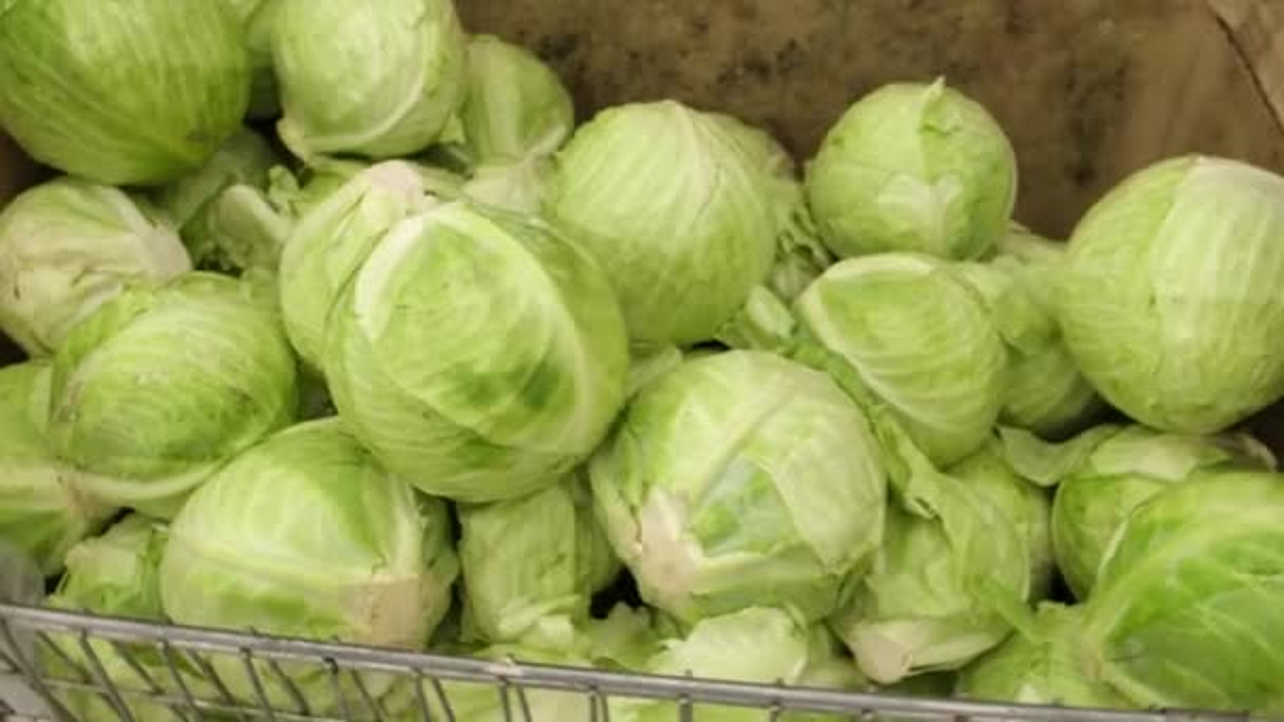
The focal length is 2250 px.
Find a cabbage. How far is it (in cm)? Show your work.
Position in the image: (478, 353)
Endpoints: (347, 286), (609, 423)
Size in pixels = sqrt((609 - 347)**2 + (423 - 286)**2) = 296 px
True size ~ 17.5 cm
Distance = focal length * true size / size in pixels = 2250 * 17.5 / 296 = 133.0 cm
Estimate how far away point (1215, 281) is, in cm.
146.3
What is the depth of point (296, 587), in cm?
135.3
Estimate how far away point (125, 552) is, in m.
1.474
